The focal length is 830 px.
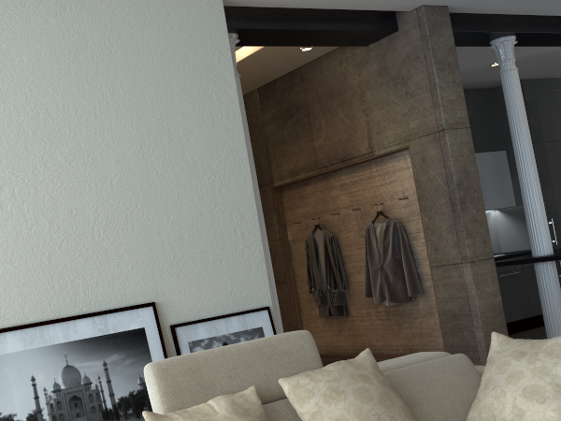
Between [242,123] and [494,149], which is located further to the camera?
[494,149]

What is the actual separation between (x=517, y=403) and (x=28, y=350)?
8.04 ft

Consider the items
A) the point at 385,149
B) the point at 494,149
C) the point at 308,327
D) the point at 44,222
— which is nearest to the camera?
the point at 44,222

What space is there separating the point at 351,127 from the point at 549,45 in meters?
2.39

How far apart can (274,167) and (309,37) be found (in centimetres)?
207

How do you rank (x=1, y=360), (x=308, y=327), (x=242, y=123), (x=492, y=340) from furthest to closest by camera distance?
(x=308, y=327)
(x=242, y=123)
(x=1, y=360)
(x=492, y=340)

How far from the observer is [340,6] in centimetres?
603

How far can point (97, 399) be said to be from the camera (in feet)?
14.5

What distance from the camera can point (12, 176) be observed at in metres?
4.43

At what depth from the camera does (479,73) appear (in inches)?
379

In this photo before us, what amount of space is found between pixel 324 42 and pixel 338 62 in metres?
0.69

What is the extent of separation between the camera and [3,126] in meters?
4.45

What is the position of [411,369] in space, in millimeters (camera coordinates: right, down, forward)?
(589, 714, 3788)

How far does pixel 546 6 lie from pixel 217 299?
4.01 metres

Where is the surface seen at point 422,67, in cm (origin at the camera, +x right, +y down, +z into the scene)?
(108, -109, 646)

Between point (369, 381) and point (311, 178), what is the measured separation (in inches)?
181

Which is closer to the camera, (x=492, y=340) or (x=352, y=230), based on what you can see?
(x=492, y=340)

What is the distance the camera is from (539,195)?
746 cm

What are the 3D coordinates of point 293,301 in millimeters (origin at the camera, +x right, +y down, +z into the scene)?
(122, 903, 8239)

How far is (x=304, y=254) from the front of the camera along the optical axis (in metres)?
8.13

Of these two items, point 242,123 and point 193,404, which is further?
point 242,123

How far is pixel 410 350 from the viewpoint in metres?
7.04

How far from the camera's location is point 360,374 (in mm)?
3446
